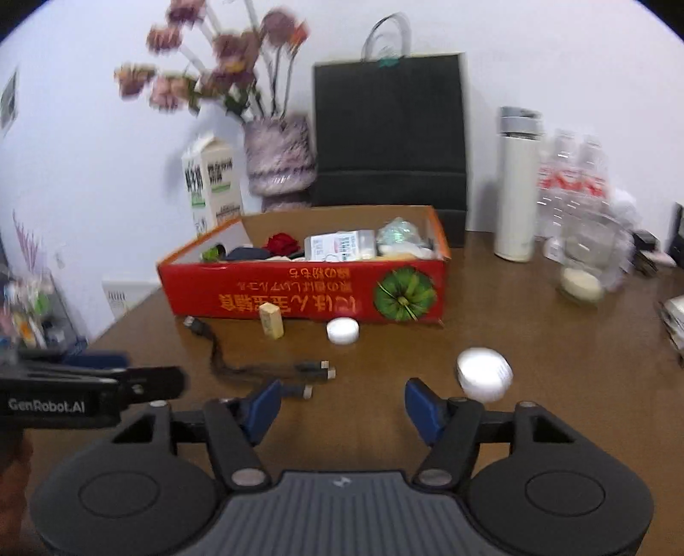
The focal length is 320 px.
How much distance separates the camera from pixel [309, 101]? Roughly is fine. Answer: 52 cm
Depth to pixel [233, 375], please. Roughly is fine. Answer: 26 cm
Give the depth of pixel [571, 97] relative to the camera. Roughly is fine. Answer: 38 cm
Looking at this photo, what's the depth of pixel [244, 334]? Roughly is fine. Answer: 32 cm
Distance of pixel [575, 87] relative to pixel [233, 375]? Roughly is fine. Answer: 71 cm
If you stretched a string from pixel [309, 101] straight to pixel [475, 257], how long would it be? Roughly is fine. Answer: 42 cm
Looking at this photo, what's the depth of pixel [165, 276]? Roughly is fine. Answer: 33 cm
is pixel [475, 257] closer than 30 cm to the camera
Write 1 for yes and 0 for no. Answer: 0
